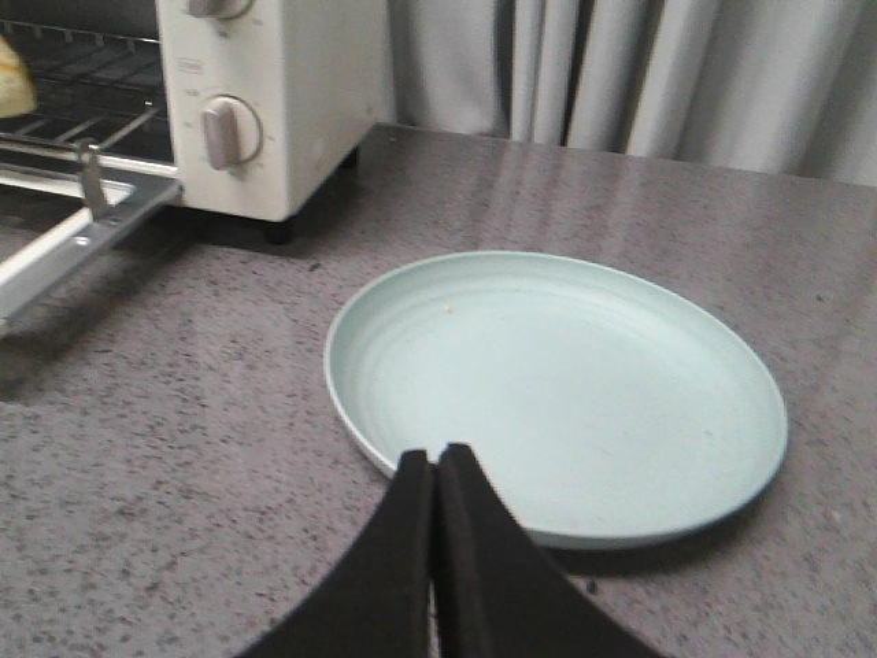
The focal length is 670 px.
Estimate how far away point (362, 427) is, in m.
0.278
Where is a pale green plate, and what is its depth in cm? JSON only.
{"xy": [620, 417], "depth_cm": 31.0}
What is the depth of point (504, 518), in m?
0.087
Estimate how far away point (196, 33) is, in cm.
34.2
